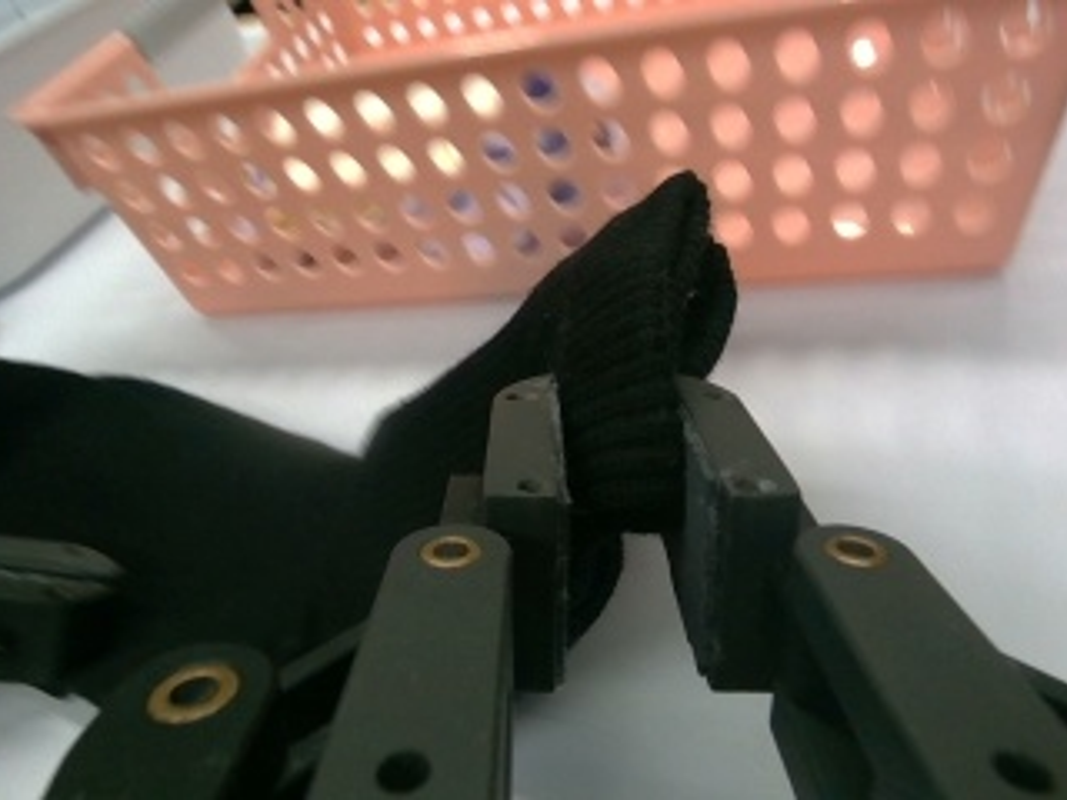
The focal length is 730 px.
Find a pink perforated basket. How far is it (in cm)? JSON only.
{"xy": [421, 145], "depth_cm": 19.4}
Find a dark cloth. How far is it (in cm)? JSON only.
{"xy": [245, 521], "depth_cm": 18.6}
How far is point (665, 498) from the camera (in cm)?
8.8
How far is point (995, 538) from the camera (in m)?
0.147
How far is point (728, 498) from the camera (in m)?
0.072
